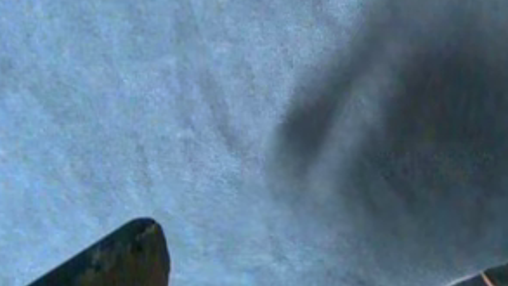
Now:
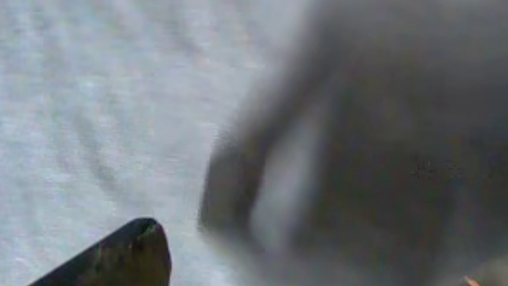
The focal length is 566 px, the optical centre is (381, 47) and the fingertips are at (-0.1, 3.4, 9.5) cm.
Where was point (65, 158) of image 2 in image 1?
[187, 115]
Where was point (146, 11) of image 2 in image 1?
out of view
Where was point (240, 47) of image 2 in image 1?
[376, 27]
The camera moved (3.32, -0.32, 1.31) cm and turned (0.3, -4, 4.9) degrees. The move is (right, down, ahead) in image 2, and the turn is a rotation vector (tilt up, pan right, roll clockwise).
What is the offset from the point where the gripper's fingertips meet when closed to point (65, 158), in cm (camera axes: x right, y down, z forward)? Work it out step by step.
In image 1: (187, 115)
Lens distortion: small
With the camera's turn undone = (187, 115) rotated by (-0.3, 4, -4.9) degrees = (236, 131)
Parallax in x = 236 - 65 = 171 px
Pixels from centre = 236 - 381 = -145 px
Depth = (focal length * move right - pixels from centre * move ahead) / parallax = (566 * 3.32 - (-145) * 1.31) / 171 = (1879.12 - (-189.95)) / 171 = 2069.07 / 171 = 12.1 cm
Right of the camera = (x - centre x) * depth / focal length = (65 - 381) * 12.1 / 566 = -6.8 cm
Down from the camera = (y - centre y) * depth / focal length = (158 - 47) * 12.1 / 566 = 2.4 cm
From the fingertips = (right, down, depth) - fingertips = (-6.8, 2.4, 12.1) - (-0.1, 3.4, 9.5) = (-6.7, -1.0, 2.6) cm
Between the fingers? no
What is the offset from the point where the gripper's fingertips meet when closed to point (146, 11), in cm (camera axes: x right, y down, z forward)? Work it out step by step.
In image 1: out of view, so can't triangulate
Depth by eye: about 11.3 cm
Right of the camera = (x - centre x) * depth / focal length = (146 - 381) * 11.3 / 566 = -4.7 cm
Down from the camera = (y - centre y) * depth / focal length = (11 - 47) * 11.3 / 566 = -0.7 cm
From the fingertips = (right, down, depth) - fingertips = (-4.7, -0.7, 11.3) - (-0.1, 3.4, 9.5) = (-4.6, -4.1, 1.8) cm
Between the fingers? no
